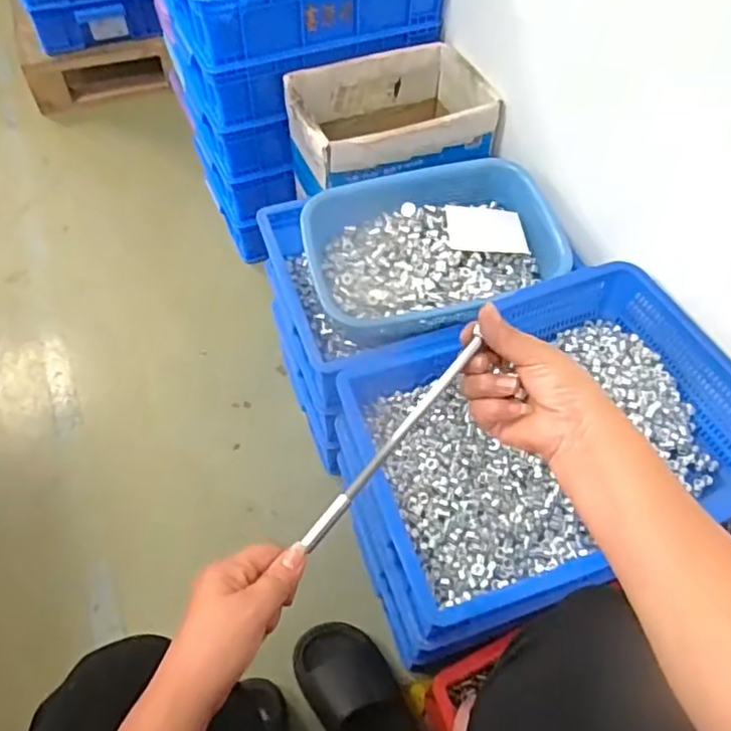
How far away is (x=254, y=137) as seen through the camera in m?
1.041

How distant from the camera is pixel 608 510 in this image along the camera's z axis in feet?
1.320

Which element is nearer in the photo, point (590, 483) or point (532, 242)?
point (590, 483)

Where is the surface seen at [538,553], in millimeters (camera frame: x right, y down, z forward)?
(193, 209, 691)

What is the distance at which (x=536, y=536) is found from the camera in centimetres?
69.9

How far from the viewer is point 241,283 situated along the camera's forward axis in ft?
4.115

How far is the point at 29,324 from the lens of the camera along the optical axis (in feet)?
3.827

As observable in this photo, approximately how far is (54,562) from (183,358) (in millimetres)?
399

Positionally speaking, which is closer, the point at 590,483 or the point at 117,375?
the point at 590,483

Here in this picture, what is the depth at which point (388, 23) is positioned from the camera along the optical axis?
39.17 inches

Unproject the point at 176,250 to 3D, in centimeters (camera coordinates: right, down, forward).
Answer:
(-39.9, -24.3, 130.9)

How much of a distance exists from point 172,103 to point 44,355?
0.807 metres

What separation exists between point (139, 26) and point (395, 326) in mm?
1194

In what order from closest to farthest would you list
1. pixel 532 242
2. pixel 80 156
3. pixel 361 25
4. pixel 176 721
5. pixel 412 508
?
pixel 176 721, pixel 412 508, pixel 532 242, pixel 361 25, pixel 80 156

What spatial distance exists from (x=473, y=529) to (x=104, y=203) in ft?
3.605

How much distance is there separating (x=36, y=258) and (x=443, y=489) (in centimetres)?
99.5

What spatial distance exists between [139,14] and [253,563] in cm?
150.1

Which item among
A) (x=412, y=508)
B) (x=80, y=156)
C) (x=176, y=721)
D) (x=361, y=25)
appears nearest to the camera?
(x=176, y=721)

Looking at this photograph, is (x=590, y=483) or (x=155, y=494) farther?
(x=155, y=494)

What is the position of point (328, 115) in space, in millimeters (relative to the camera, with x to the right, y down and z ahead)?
(-64, -434, 1055)

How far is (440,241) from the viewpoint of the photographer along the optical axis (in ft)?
2.876

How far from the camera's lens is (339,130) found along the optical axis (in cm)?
108.7

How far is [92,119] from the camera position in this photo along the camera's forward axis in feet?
4.996
